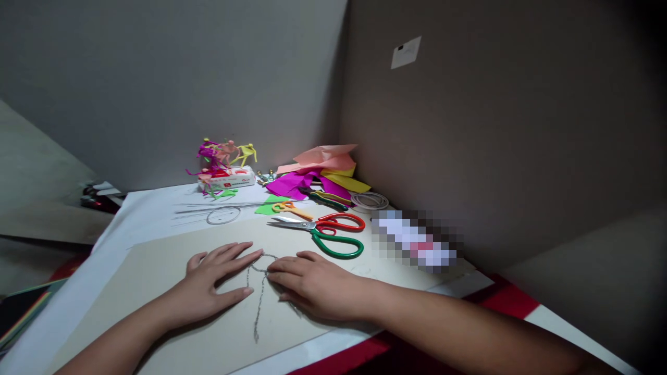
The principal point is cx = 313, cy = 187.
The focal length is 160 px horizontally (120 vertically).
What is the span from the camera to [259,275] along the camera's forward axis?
0.278 metres

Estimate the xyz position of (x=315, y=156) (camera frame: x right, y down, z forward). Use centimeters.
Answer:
(0.6, -13.7, 54.3)

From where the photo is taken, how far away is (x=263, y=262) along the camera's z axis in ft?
0.981

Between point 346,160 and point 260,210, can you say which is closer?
point 260,210

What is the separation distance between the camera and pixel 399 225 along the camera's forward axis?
0.356m

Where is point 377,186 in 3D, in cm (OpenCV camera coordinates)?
(20.2, -0.6, 51.5)

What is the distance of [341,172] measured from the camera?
553 millimetres

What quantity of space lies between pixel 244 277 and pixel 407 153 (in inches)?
25.05

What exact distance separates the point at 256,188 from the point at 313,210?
0.774ft

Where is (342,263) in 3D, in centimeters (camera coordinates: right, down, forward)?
(5.2, 18.4, 29.5)

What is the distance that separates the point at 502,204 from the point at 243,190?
2.323 ft

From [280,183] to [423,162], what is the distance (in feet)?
1.561

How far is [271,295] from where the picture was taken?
0.824 feet

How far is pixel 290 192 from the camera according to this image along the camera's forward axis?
0.516 m

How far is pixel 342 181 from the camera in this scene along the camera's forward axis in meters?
0.535

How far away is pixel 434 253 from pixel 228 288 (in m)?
0.373

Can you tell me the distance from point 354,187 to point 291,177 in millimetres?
215

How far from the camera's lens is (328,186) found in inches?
20.80

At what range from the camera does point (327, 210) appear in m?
0.424
